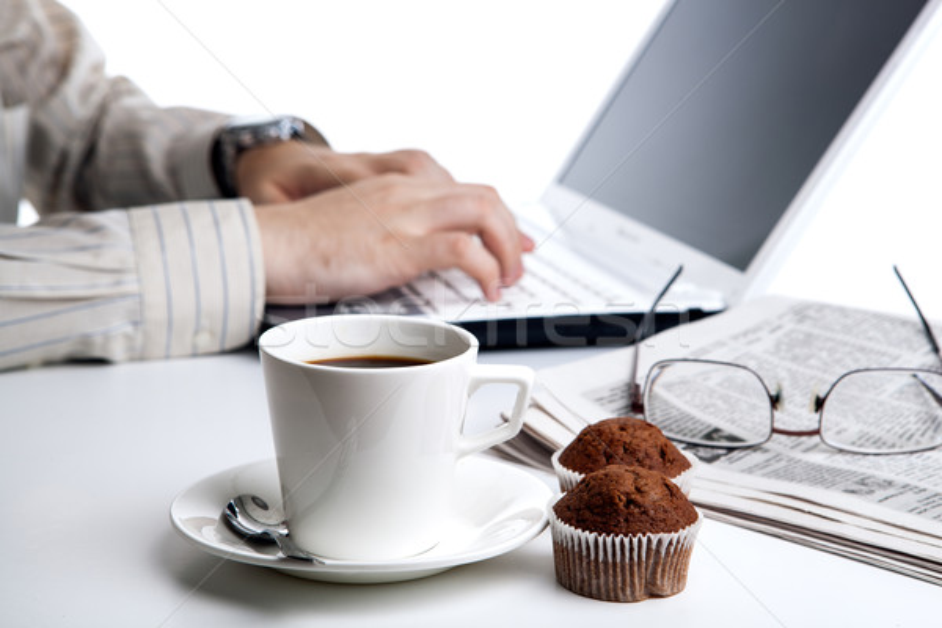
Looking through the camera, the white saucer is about 56.5 cm away.
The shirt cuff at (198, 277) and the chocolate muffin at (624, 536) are 39.3 cm apart.
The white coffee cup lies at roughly 52.7 cm from the camera.
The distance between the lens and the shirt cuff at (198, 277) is 84.3 cm.
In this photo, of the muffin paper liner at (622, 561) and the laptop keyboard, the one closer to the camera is the muffin paper liner.
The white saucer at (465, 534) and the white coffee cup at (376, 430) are 6.7 cm apart.
